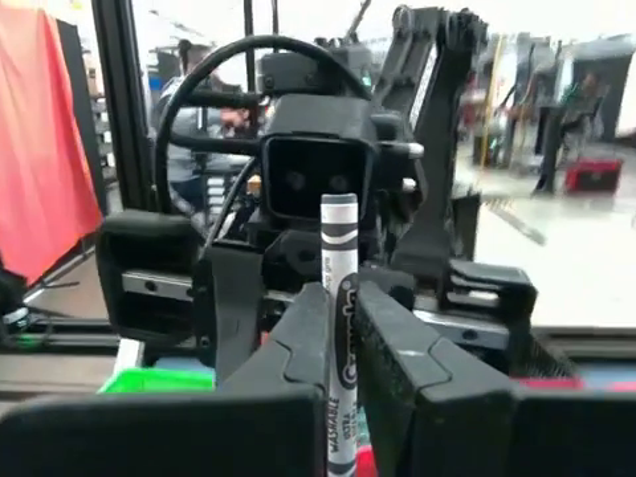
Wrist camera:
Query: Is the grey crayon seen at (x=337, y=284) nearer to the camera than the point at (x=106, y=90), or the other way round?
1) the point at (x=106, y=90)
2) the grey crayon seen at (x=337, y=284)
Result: 2
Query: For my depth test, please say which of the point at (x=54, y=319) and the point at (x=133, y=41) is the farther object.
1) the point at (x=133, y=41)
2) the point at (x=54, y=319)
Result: 2
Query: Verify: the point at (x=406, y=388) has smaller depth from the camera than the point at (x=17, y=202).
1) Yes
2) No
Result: 1
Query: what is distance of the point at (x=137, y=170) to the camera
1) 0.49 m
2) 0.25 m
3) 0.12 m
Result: 1
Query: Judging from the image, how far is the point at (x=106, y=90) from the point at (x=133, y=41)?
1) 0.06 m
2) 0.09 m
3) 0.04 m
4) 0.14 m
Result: 1
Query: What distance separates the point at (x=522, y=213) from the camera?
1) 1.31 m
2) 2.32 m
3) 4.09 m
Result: 3
